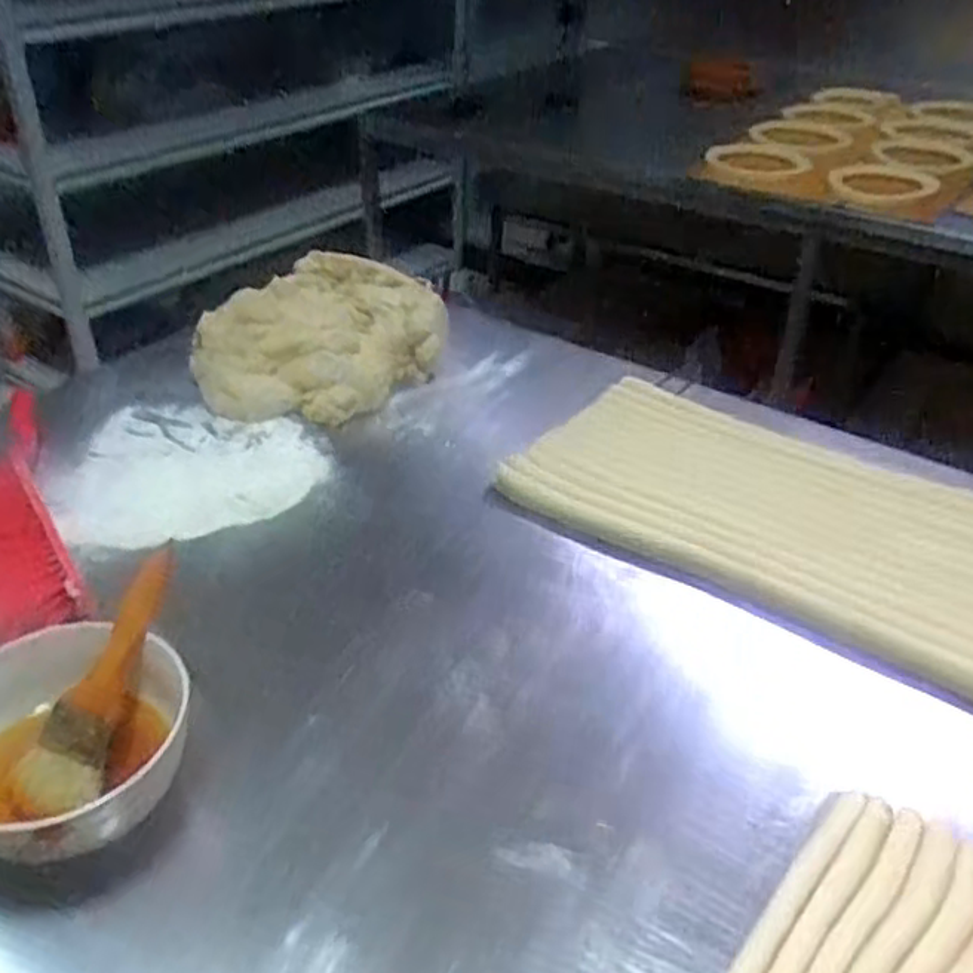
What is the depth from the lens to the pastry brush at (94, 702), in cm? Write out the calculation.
Edges: (172, 560), (8, 813)
Actual size across the line of sight ≈ 18.8 cm
Size in pixels = √((172 − 8)² + (813 − 560)²) = 302 px
Focal length ≈ 920 px
Depth = focal length × actual size / size in pixels = 920 × 18.8 / 302 = 57.3 cm
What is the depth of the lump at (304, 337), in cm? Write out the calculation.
Edges: (205, 405), (431, 284)
Actual size across the line of sight ≈ 28.4 cm
Size in pixels = √((431 − 205)² + (405 − 284)²) = 256 px
Depth = focal length × actual size / size in pixels = 920 × 28.4 / 256 = 102.1 cm
